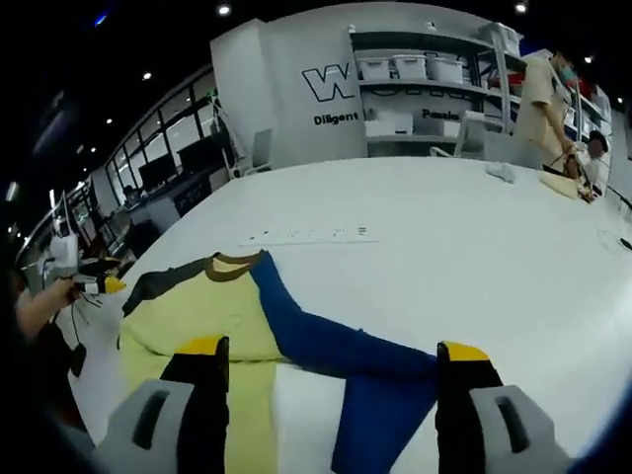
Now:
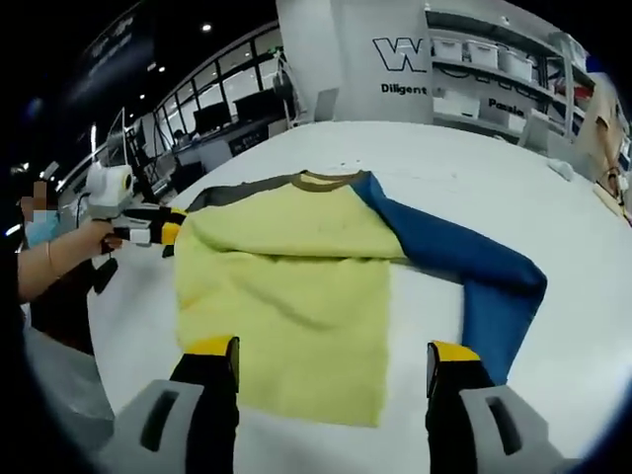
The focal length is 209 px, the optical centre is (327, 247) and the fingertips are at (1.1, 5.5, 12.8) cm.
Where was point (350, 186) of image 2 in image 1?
[249, 272]
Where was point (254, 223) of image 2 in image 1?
[175, 321]
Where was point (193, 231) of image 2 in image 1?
[130, 333]
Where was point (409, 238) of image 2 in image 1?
[286, 340]
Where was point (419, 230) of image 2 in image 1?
[295, 332]
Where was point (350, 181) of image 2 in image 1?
[251, 265]
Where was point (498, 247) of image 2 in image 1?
[381, 343]
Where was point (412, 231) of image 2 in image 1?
[290, 332]
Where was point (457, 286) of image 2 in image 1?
[340, 382]
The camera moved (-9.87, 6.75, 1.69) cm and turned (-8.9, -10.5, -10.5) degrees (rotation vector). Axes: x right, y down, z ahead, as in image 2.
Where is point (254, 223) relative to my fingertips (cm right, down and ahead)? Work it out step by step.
Same point in image 1: (175, 321)
Lens distortion: too large to triangulate
Estimated depth ≈ 28.9 cm
Right of the camera ≈ -10.6 cm
Down from the camera ≈ -3.5 cm
From the fingertips = (right, down, depth) − fingertips = (-10.6, -3.5, 28.9) − (1.1, 5.5, 12.8) = (-11.7, -9.0, 16.1) cm
Between the fingers? no
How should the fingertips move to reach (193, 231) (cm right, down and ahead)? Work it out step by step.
Same point in image 1: (130, 333)
Lens distortion: too large to triangulate
Estimated depth ≈ 23.0 cm
Right of the camera ≈ -17.4 cm
Down from the camera ≈ -2.1 cm
From the fingertips = (right, down, depth) − fingertips = (-17.4, -2.1, 23.0) − (1.1, 5.5, 12.8) = (-18.5, -7.6, 10.2) cm
Between the fingers? no
